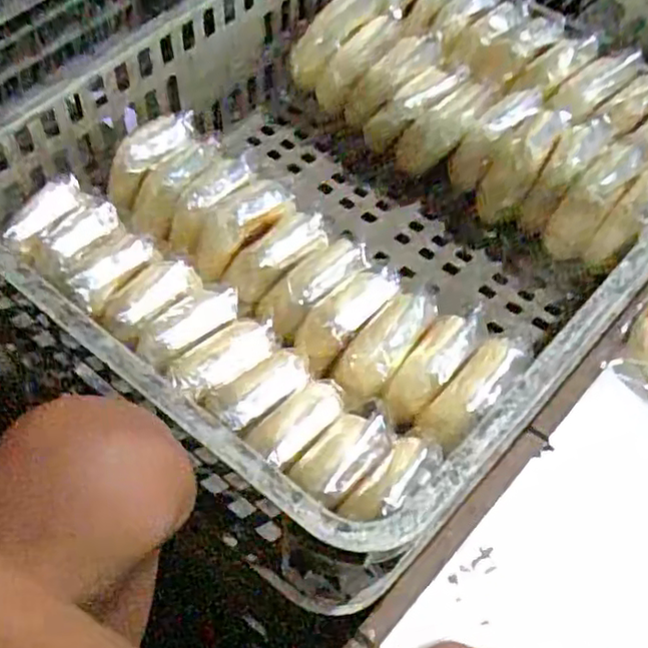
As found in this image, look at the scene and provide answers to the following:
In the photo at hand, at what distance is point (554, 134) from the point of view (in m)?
0.635

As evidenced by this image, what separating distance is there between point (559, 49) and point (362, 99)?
0.184m

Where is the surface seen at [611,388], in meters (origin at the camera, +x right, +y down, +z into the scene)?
(0.224, 0.055, 0.560)

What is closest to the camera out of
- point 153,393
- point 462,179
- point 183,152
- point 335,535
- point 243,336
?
point 335,535

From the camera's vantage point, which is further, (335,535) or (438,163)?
(438,163)

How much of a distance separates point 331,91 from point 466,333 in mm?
358

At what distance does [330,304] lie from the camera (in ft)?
1.656

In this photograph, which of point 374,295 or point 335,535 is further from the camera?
point 374,295

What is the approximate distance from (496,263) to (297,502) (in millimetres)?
371

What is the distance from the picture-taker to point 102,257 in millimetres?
519

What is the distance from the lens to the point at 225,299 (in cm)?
50.1

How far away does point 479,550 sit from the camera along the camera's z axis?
18.81 inches

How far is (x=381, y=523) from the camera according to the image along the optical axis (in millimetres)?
348

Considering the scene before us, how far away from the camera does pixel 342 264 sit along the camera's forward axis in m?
0.533

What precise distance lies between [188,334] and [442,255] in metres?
0.280

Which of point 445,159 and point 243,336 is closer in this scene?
point 243,336

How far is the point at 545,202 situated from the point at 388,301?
0.671 feet

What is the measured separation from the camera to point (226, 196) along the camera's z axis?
55.8 cm

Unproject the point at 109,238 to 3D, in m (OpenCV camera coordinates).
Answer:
(-0.168, -0.063, 0.535)

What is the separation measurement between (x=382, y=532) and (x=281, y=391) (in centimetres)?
14.2

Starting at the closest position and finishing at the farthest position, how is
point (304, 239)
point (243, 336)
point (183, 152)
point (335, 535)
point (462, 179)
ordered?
point (335, 535) < point (243, 336) < point (304, 239) < point (183, 152) < point (462, 179)

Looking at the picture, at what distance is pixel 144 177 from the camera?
1.914ft

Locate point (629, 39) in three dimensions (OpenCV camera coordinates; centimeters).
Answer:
(27.5, -25.0, 72.0)
